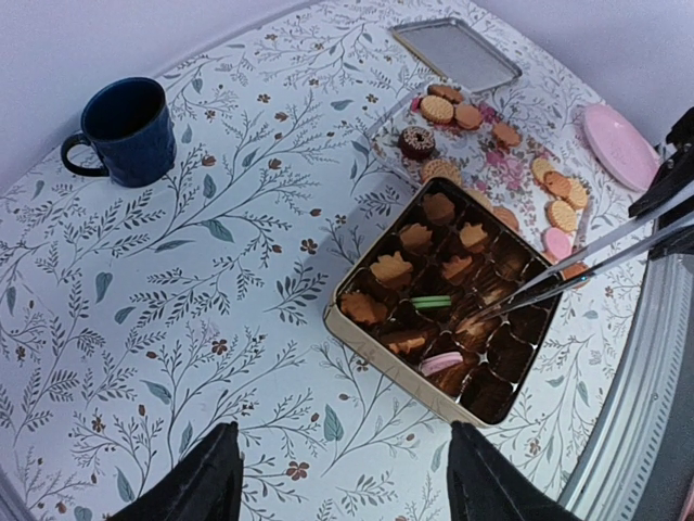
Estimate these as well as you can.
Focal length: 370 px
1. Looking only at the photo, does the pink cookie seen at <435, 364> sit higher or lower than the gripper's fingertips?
higher
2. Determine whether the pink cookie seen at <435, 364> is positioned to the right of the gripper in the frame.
yep
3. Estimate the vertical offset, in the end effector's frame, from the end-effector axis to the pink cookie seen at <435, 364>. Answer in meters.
0.113 down
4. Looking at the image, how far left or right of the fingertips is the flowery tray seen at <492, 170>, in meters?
0.190 to the right
